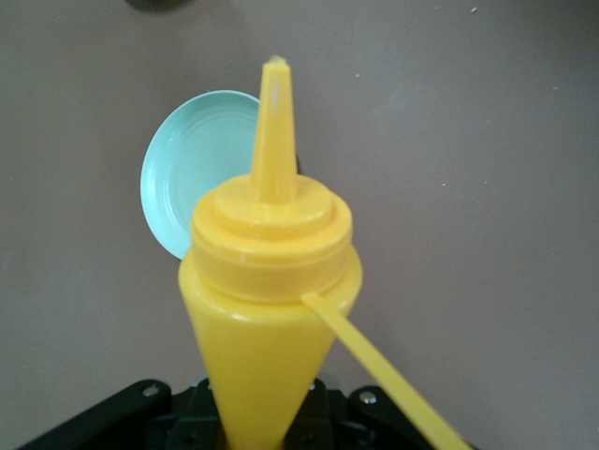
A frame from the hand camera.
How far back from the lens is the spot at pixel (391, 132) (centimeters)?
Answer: About 36.9 centimeters.
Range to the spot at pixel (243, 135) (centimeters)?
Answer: About 41.7 centimeters.
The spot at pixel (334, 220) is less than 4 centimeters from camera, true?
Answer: No.
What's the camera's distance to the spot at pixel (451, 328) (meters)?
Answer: About 0.335 meters.
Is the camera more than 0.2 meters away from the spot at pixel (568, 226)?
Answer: Yes.
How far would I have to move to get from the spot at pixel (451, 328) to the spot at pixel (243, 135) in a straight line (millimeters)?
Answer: About 298 millimeters.
